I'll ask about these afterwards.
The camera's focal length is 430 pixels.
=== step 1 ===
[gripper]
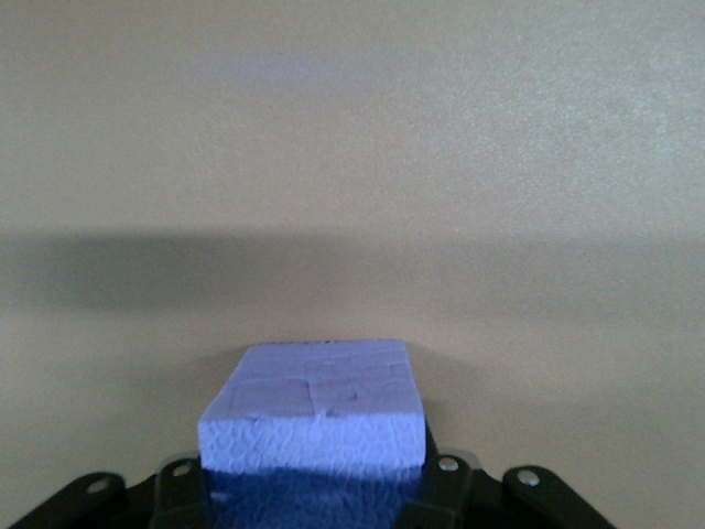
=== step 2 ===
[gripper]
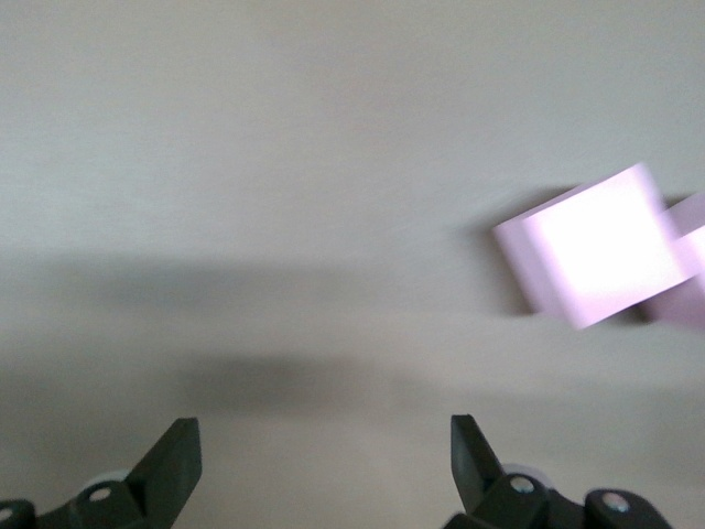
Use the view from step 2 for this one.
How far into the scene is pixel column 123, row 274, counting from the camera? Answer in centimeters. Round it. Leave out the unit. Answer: 28
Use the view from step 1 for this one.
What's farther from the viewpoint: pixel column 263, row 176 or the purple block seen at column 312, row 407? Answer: pixel column 263, row 176
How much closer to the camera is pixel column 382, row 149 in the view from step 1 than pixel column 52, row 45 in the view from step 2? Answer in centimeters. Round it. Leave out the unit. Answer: 13
